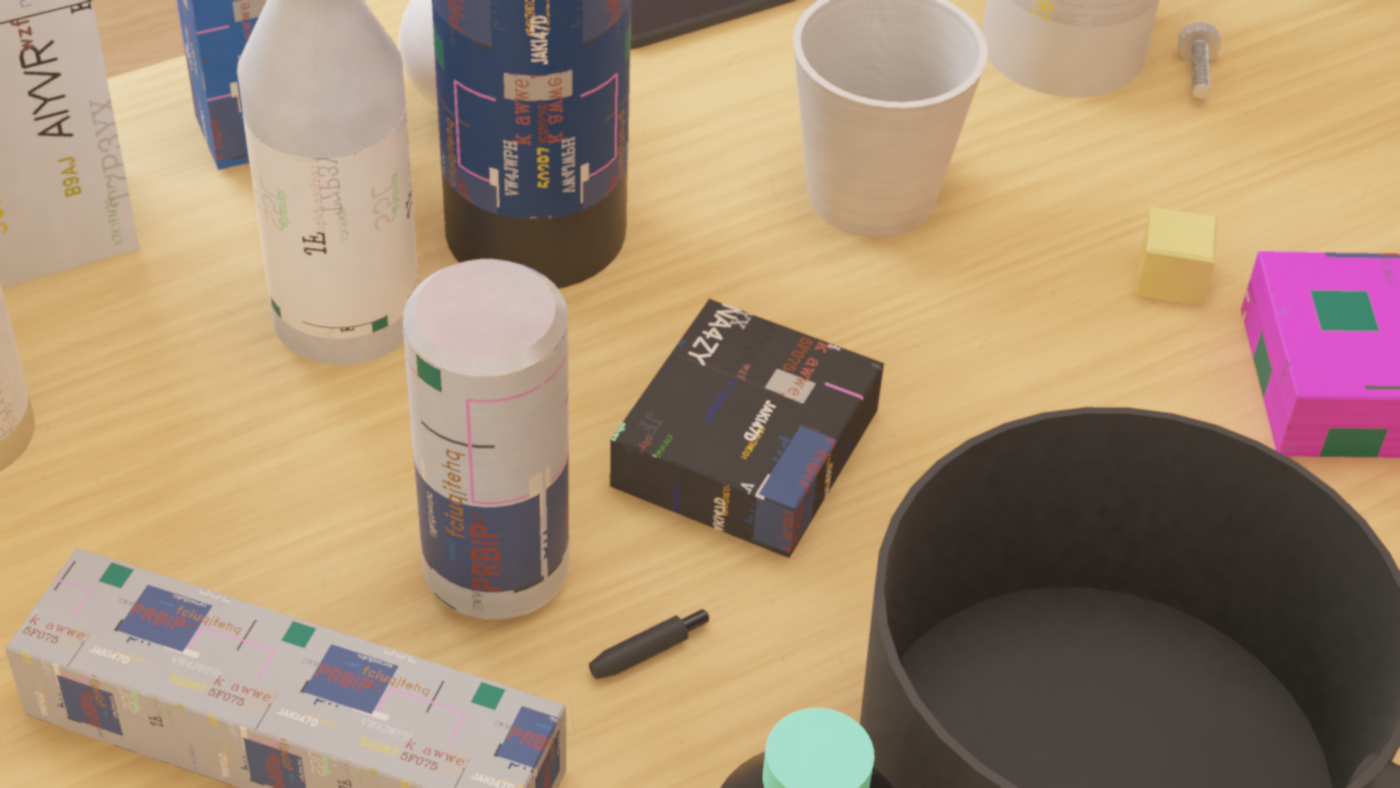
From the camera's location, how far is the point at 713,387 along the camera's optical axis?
861mm

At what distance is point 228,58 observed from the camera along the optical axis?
935 mm

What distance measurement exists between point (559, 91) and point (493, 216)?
7.1cm

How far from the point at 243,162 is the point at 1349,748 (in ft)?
1.677

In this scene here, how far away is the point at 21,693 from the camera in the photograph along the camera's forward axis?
0.772 m

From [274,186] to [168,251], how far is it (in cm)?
12.0

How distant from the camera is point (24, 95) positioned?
33.96 inches

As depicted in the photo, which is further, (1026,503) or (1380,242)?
(1380,242)

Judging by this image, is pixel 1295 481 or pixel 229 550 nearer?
pixel 1295 481

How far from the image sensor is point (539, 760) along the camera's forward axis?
2.406 ft

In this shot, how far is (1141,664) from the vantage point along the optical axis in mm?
811

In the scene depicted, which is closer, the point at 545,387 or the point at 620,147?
the point at 545,387

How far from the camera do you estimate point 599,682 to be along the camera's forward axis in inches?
31.55

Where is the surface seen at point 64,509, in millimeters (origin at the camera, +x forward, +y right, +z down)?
(845, -234, 43)

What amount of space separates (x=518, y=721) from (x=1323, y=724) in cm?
27.6

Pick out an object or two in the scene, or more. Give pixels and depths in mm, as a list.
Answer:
- cup (881, 142): 913 mm

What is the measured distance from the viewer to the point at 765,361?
0.871 meters

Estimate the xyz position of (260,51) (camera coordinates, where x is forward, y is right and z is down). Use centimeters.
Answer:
(80.8, -15.5, -12.1)
